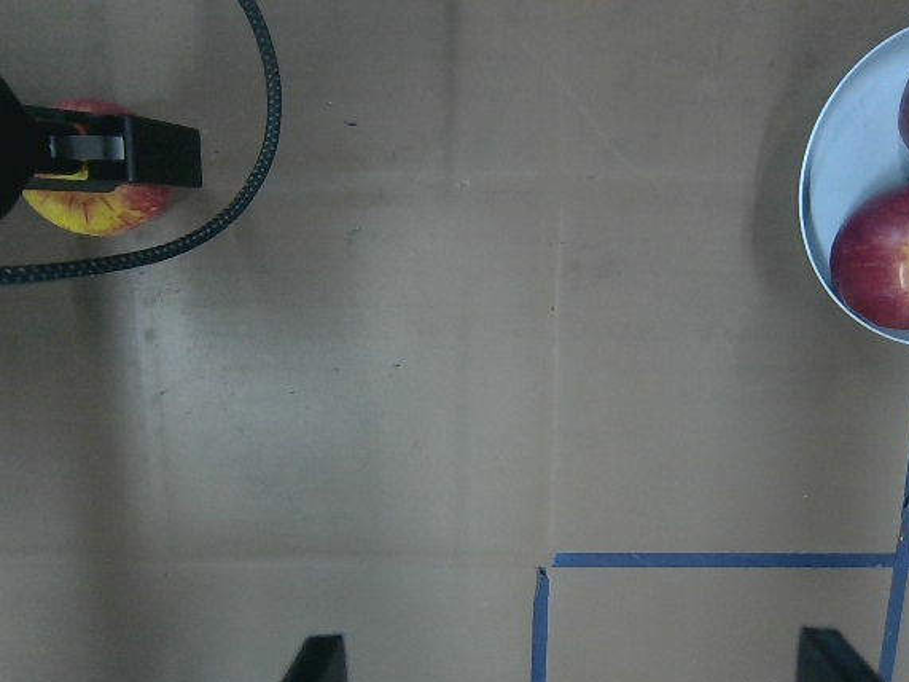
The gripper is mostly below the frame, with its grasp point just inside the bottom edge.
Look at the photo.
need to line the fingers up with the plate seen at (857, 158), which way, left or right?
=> right
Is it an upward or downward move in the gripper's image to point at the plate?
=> up
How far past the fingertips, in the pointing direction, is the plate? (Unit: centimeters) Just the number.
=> 28.3
